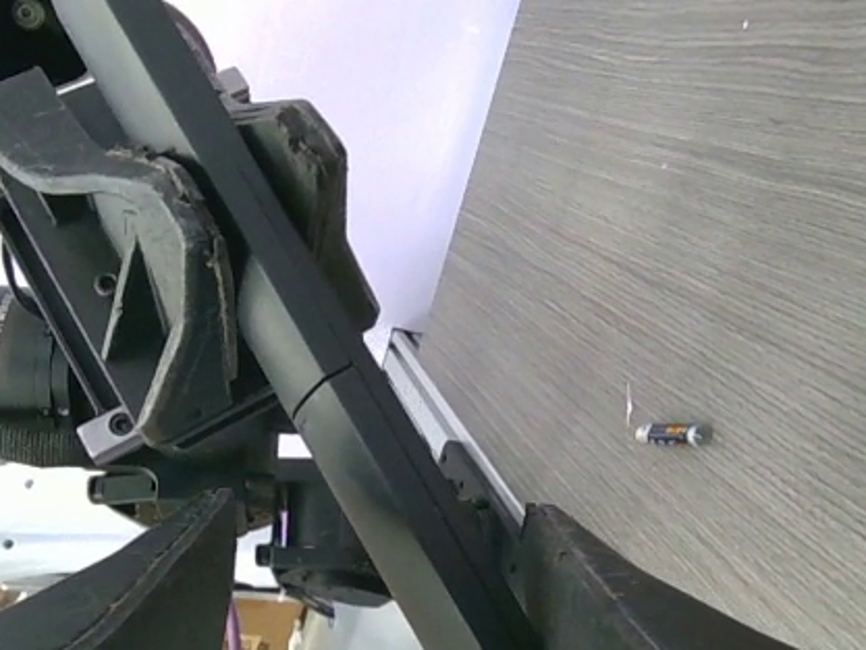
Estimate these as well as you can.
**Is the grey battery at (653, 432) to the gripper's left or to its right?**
right

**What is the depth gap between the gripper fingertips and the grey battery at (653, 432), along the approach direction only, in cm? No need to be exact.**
about 16 cm

